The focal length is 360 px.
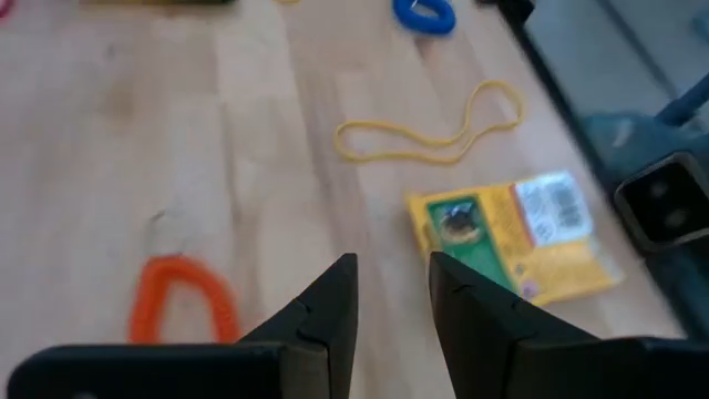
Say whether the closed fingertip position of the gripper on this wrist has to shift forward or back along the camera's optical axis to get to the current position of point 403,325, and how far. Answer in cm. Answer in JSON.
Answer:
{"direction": "forward", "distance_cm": 6.6}

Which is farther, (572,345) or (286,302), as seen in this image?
(286,302)

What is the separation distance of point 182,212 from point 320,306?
13.8 cm

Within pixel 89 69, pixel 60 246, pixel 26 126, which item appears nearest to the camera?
pixel 60 246

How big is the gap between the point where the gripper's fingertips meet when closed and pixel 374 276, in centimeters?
7.7

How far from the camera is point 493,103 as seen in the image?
255 millimetres

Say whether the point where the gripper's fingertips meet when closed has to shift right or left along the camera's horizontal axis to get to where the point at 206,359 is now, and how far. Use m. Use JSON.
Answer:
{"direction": "left", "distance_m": 0.025}

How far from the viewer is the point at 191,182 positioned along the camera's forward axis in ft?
0.619

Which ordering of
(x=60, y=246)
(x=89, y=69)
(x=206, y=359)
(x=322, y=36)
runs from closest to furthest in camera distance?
1. (x=206, y=359)
2. (x=60, y=246)
3. (x=89, y=69)
4. (x=322, y=36)

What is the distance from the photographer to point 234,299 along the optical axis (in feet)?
0.548

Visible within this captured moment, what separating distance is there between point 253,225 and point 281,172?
3.5 centimetres

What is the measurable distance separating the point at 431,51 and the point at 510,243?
6.19 inches

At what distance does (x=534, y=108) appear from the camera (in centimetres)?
26.1

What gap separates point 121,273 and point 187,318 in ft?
0.125

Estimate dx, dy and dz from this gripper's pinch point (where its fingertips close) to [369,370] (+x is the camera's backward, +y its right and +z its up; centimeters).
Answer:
(-5.5, -0.5, -5.8)

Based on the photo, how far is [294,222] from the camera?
0.189 m

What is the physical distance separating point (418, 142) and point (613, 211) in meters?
0.135

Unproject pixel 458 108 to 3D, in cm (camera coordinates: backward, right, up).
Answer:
(-24.7, 7.0, 6.6)

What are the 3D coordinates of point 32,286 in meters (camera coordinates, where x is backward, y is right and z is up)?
(-0.155, -0.142, -0.036)

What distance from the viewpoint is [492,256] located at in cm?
18.7

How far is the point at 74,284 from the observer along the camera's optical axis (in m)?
0.158

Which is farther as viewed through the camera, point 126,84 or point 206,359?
point 126,84

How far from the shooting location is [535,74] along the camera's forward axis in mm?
278

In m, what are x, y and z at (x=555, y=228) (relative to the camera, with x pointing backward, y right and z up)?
(-0.199, 0.111, -0.014)

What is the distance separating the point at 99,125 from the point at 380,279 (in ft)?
0.568

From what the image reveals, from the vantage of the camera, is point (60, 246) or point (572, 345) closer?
point (572, 345)

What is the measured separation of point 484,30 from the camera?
29.1cm
